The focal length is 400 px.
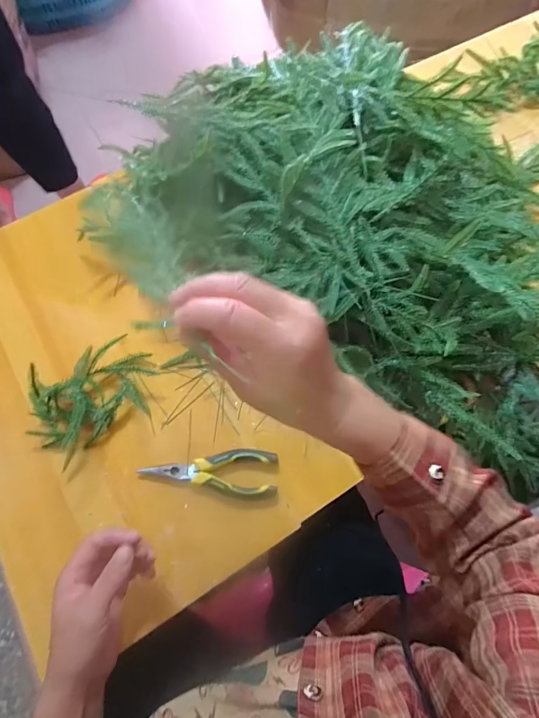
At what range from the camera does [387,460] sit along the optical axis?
27.4 cm

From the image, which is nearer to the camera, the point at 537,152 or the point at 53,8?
the point at 537,152

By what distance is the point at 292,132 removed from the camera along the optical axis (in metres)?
0.473

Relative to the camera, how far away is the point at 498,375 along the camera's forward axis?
1.587 ft

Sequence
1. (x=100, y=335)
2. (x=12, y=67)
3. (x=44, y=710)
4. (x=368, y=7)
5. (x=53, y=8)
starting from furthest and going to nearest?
(x=53, y=8), (x=368, y=7), (x=12, y=67), (x=100, y=335), (x=44, y=710)

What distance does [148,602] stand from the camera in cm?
42.0

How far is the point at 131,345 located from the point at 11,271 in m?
0.227

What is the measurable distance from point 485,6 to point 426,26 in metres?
0.135

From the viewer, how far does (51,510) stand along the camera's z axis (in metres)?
0.456

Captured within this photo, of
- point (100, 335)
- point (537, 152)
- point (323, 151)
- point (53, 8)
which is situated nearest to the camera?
point (323, 151)

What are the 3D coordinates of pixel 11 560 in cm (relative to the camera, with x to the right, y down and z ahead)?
(-28.3, 22.1, 43.8)

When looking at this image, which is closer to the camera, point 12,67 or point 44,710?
point 44,710

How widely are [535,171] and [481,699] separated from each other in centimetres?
68.5

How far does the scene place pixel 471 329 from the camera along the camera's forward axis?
43.8 cm

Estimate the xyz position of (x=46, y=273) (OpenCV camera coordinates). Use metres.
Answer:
(-0.321, -0.124, 0.575)

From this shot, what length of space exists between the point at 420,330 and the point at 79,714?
45.3 cm

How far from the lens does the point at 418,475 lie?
0.276m

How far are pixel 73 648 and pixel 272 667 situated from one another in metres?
0.156

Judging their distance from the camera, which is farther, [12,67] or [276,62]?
[12,67]

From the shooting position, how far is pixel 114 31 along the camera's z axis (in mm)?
1745

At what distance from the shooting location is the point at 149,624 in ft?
1.360

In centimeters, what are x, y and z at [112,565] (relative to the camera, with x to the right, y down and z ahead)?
(-13.2, 17.5, 33.7)

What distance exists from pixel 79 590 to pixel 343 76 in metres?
0.607
